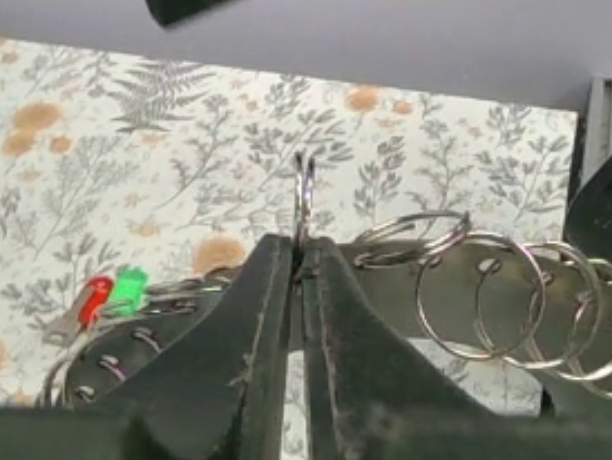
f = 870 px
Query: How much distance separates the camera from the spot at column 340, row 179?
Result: 0.709 m
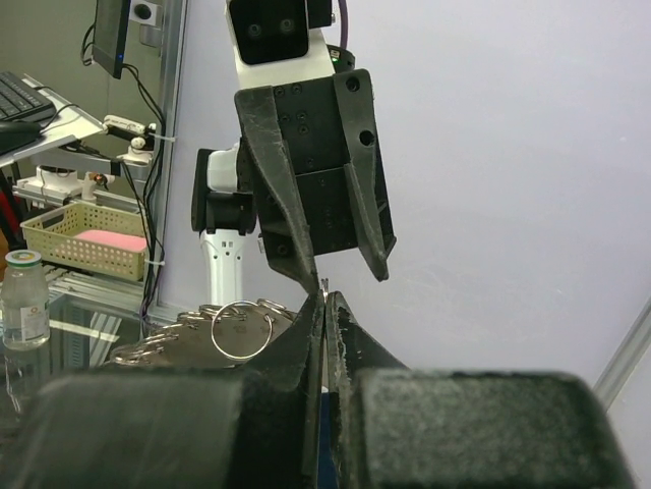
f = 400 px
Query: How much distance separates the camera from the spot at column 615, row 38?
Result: 0.651 m
